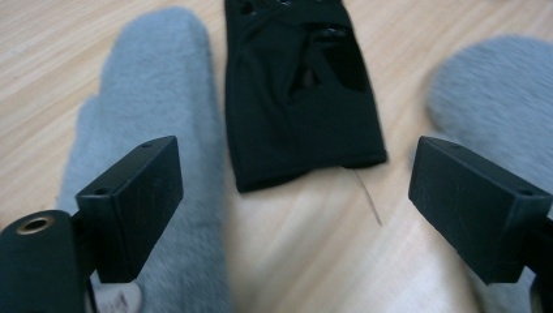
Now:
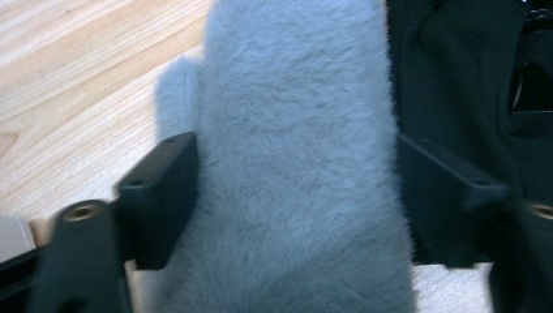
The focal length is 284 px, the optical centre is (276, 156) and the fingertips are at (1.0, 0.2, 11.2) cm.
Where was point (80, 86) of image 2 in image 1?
[23, 125]
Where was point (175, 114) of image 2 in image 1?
[82, 132]
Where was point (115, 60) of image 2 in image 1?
[49, 104]
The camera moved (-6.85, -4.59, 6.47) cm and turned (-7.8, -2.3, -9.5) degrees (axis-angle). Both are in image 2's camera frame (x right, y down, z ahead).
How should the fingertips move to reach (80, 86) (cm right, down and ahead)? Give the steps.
Same point in image 1: (23, 125)
Lens distortion: small
Without the rotation = (23, 125) rotated by (7.8, 2.3, 9.5) degrees = (46, 46)
Parallax in y = 46 − 86 = -40 px
Pixels from centre = 46 − 156 = -110 px
Depth = (focal length × move down − pixels from centre × move ahead) / parallax = (284 × (-4.59) − (-110) × 6.47) / (-40) = (-1303.56 − (-711.7)) / (-40) = -591.86 / (-40) = 14.8 cm
Right of the camera ≈ -10.4 cm
Down from the camera ≈ -3.7 cm
From the fingertips = (right, down, depth) − fingertips = (-10.4, -3.7, 14.8) − (1.0, 0.2, 11.2) = (-11.4, -3.9, 3.6) cm
Would closing now pinch that exact spot? no
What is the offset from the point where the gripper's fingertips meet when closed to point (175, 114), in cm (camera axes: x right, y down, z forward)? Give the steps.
Same point in image 1: (82, 132)
Lens distortion: small
Without the rotation = (82, 132) rotated by (7.8, 2.3, 9.5) degrees = (103, 62)
Parallax in x = 103 − 175 = -72 px
Pixels from centre = 103 − 276 = -173 px
Depth = (focal length × move right − pixels from centre × move ahead) / parallax = (284 × (-6.85) − (-173) × 6.47) / (-72) = (-1945.4 − (-1119.31)) / (-72) = -826.09 / (-72) = 11.5 cm
Right of the camera = (x − centre x) × depth / focal length = (175 − 276) × 11.5 / 284 = -4.1 cm
Down from the camera = (y − centre y) × depth / focal length = (114 − 156) × 11.5 / 284 = -1.7 cm
From the fingertips = (right, down, depth) − fingertips = (-4.1, -1.7, 11.5) − (1.0, 0.2, 11.2) = (-5.1, -1.9, 0.3) cm
Would closing now pinch that exact spot? no
